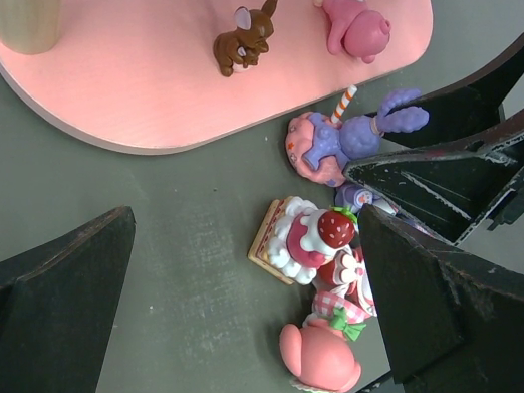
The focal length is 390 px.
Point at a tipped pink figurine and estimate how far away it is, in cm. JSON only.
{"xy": [357, 22], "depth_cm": 29.3}
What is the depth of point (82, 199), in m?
0.224
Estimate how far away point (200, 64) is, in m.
0.249
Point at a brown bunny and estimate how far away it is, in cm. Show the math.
Location: (245, 35)
Edge pixels: (237, 26), (268, 50)
Apparent size = √((268 - 237)² + (50 - 26)²) = 39 px
True size ≈ 2.3 cm
Depth = focal length × true size / apparent size = 390 × 2.3 / 39 = 23.0 cm
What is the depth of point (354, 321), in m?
0.247
